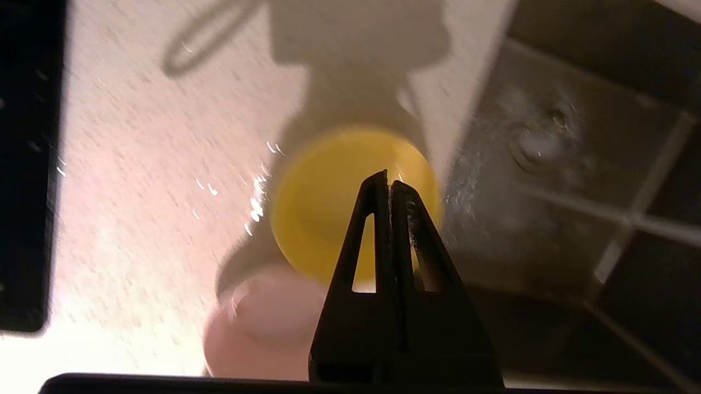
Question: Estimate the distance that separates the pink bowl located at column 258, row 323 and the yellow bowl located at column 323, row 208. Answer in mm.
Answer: The pink bowl located at column 258, row 323 and the yellow bowl located at column 323, row 208 are 112mm apart.

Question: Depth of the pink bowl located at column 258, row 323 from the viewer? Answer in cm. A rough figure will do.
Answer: Looking through the camera, the pink bowl located at column 258, row 323 is about 30cm away.

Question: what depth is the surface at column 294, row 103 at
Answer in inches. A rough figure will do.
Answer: The surface at column 294, row 103 sits 11in from the camera.

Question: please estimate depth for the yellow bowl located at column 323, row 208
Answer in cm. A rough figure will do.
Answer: In camera coordinates, the yellow bowl located at column 323, row 208 has a depth of 29cm.

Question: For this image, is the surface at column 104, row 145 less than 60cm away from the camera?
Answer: Yes.

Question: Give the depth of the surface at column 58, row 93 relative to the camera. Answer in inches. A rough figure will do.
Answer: Measured from the camera, the surface at column 58, row 93 is 9in away.

